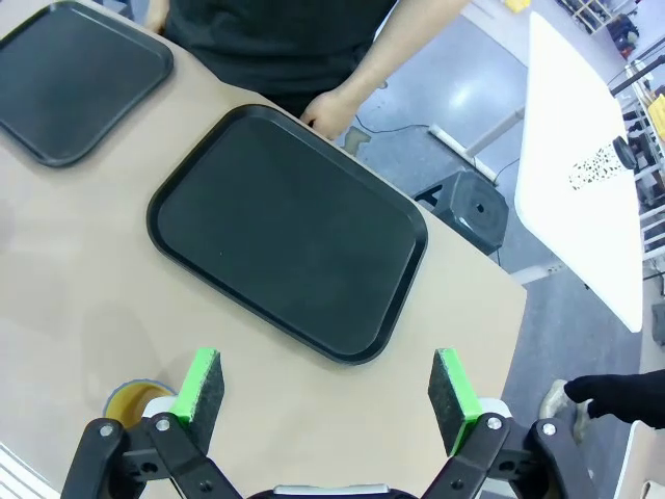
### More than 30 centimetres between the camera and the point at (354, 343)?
yes

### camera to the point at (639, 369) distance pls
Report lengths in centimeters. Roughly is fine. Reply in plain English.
221 centimetres.

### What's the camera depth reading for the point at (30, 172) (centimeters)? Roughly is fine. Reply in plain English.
37 centimetres from the camera.

